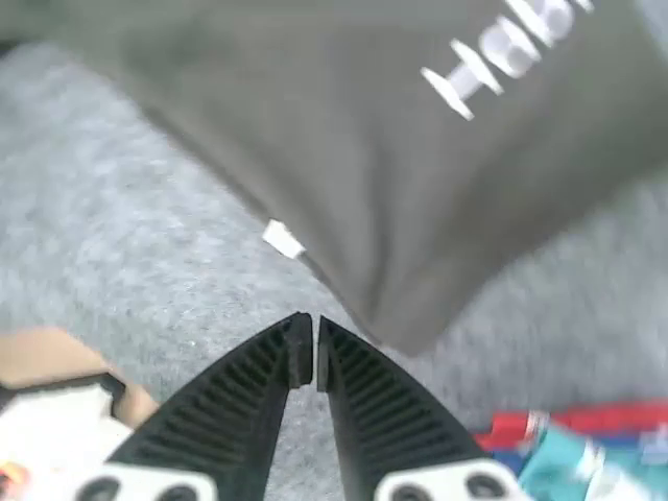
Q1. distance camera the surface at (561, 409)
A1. 24.9 centimeters

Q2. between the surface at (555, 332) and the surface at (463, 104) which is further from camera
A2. the surface at (555, 332)

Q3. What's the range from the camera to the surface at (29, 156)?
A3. 19.5 centimeters

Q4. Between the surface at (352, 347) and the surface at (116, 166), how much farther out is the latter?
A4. 7.7 centimeters

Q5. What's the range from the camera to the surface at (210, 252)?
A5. 21.2 centimeters

